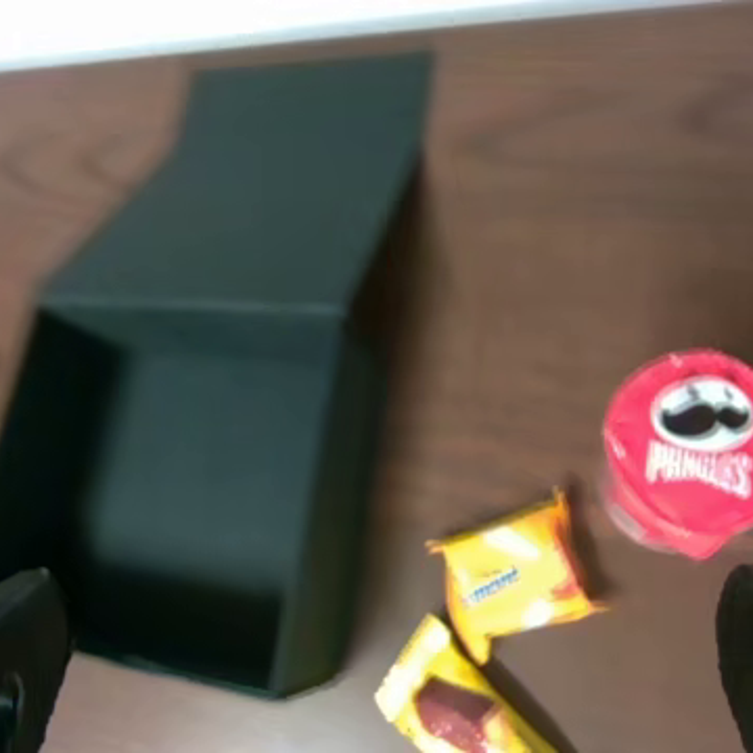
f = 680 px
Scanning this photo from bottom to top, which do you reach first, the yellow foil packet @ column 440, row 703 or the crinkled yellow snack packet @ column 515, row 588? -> the yellow foil packet
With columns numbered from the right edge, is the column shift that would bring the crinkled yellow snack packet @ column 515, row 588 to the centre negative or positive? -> positive
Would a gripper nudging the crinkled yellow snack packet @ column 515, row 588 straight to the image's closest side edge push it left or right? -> right
